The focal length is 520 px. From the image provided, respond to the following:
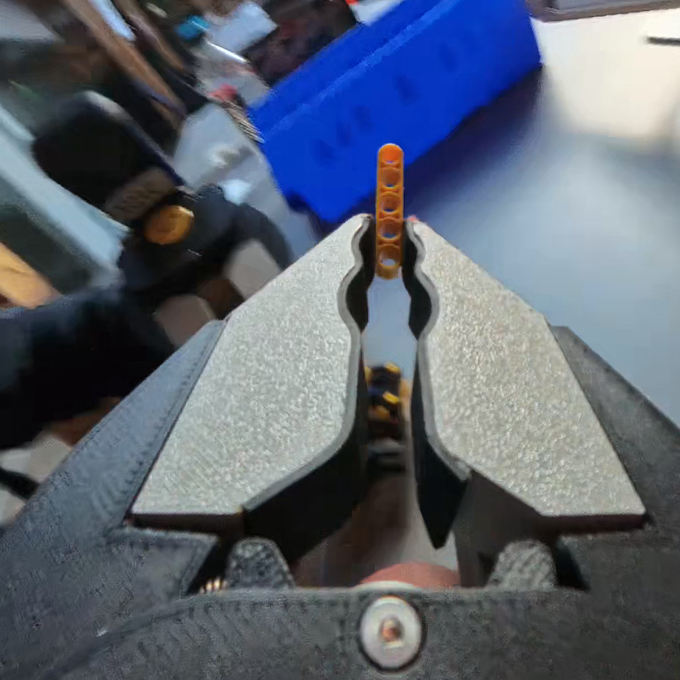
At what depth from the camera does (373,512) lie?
0.247 metres

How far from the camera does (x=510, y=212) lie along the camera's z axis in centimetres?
33.1

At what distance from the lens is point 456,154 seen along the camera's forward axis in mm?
434

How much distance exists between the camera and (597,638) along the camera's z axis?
51 mm

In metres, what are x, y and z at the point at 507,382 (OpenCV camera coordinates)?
(0.027, 0.006, 0.083)

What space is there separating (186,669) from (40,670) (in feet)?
0.051

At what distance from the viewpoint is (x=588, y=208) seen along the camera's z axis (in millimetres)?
288

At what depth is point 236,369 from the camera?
8.8cm

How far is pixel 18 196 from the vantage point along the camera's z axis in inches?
176.32

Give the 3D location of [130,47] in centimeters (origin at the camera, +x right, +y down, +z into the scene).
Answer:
(-187.5, -268.5, 462.5)

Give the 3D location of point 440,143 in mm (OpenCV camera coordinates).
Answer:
(97, -190, 471)

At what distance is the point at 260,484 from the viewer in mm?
72

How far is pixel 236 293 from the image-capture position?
1.027 ft
